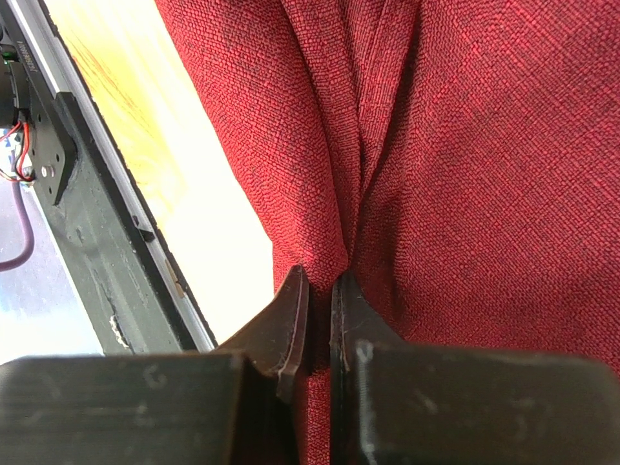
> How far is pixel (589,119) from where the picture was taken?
3.8 in
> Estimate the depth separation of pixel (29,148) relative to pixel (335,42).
9.2 in
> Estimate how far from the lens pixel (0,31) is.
13.0 in
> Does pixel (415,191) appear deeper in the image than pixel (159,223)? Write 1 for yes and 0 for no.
0
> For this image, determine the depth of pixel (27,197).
16.1 in
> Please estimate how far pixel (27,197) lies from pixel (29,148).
3.1 in
